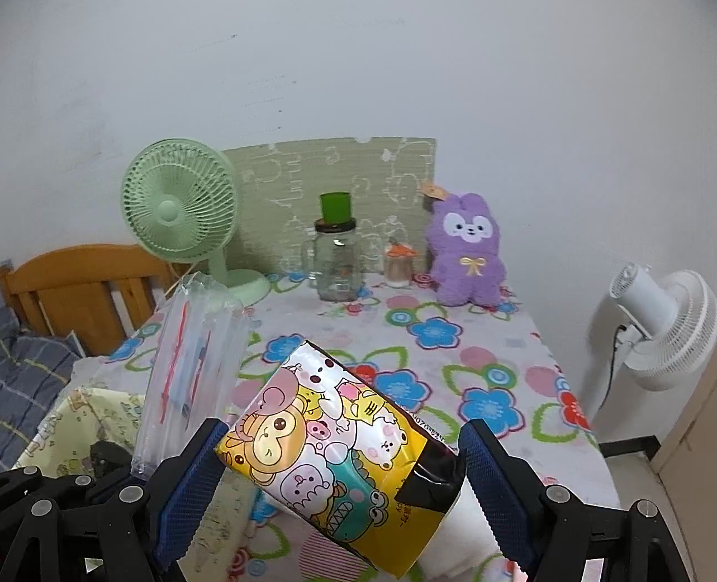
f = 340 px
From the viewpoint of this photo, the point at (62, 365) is 0.70 m away.
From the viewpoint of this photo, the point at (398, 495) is 0.09 m away.
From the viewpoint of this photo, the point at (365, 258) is 0.73 m away.
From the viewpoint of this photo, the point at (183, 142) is 0.43 m away.
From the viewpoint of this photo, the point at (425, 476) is 0.09 m away.
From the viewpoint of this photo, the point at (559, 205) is 0.63 m away.
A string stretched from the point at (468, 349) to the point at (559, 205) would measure 0.42 m.
